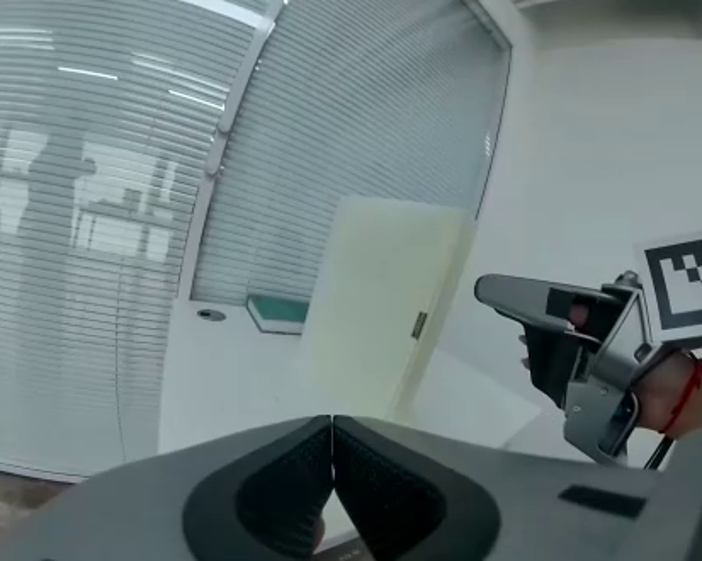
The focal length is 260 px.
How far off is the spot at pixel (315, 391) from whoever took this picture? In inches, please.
15.6 inches
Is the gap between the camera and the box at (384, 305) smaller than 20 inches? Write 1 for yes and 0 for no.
1
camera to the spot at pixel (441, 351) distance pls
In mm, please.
864 millimeters
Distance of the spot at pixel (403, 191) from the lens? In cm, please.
90.4 centimeters
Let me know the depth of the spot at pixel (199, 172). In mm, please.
554 millimeters
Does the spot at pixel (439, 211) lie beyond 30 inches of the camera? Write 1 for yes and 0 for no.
0
